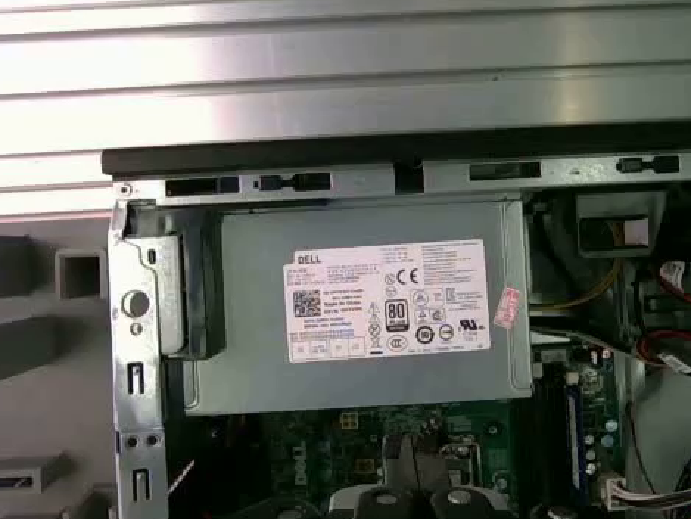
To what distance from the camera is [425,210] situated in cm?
22.1

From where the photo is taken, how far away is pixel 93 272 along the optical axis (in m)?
0.365

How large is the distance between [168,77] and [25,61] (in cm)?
9.5

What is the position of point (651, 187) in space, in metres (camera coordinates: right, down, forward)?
(0.118, -0.027, 0.216)

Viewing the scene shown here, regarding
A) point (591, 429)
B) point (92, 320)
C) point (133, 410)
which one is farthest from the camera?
point (92, 320)

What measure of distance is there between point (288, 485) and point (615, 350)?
8.57 inches

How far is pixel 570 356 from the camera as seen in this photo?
36.0 centimetres

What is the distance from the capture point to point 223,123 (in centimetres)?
38.3

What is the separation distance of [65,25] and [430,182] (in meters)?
0.304

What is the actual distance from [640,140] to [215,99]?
0.269m

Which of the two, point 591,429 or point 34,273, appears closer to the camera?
point 591,429

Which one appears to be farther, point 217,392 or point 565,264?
point 565,264

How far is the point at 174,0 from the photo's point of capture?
38.2 cm

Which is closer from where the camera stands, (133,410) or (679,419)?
(133,410)

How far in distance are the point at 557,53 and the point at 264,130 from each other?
202mm

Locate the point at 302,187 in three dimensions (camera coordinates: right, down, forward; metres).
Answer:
(-0.015, -0.026, 0.214)

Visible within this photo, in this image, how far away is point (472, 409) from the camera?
0.364 metres

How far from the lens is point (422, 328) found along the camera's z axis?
0.731 ft

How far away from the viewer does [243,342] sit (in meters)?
0.225

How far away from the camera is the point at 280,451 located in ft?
1.206

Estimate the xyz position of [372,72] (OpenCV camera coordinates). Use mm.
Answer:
(18, -123, 379)

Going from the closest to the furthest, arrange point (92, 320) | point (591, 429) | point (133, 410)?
point (133, 410)
point (591, 429)
point (92, 320)

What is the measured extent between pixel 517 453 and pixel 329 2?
0.314 m
